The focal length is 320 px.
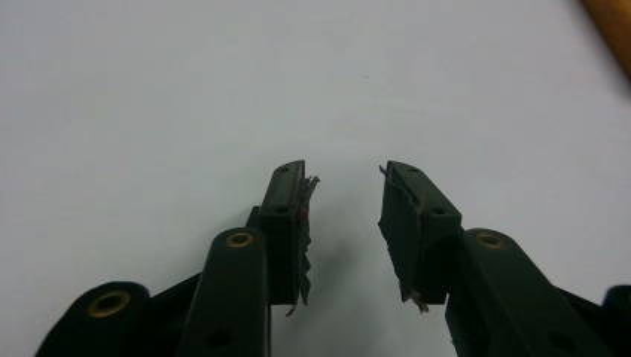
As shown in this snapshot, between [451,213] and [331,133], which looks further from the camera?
[331,133]

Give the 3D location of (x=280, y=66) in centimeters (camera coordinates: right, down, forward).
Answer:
(-2.0, -6.5, 18.7)

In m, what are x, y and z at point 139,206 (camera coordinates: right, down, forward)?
(-0.076, 0.012, 0.138)

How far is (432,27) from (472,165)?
111 mm

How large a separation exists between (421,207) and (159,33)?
7.91 inches

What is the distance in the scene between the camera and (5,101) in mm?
168

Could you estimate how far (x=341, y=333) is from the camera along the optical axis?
0.114 m

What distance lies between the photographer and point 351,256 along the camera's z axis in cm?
12.9

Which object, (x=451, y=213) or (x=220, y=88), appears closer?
(x=451, y=213)

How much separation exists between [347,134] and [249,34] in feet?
0.323

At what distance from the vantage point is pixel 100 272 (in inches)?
4.83

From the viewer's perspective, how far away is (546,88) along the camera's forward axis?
0.185m

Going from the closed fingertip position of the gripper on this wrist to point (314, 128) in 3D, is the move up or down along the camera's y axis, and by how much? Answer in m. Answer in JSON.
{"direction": "up", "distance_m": 0.027}

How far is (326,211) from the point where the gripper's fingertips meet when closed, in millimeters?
31

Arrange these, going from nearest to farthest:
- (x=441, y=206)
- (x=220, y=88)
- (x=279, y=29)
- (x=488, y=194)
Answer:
1. (x=441, y=206)
2. (x=488, y=194)
3. (x=220, y=88)
4. (x=279, y=29)

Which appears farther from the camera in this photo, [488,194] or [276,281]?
[488,194]

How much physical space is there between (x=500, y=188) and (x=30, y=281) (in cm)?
19.7

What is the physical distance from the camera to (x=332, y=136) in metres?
0.161

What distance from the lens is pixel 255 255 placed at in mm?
67

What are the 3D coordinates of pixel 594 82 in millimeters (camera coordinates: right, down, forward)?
(164, -57, 189)

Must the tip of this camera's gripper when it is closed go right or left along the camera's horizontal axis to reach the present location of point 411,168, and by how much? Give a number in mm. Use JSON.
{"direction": "right", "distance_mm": 19}

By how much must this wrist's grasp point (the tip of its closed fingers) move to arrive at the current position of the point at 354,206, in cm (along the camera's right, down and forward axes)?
(0.7, 1.0, 3.0)

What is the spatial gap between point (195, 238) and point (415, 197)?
9.1 centimetres

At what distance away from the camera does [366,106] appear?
0.173 m

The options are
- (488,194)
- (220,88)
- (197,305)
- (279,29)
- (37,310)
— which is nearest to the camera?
(197,305)

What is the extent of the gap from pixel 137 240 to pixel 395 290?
0.104m

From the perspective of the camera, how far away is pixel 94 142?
155 millimetres
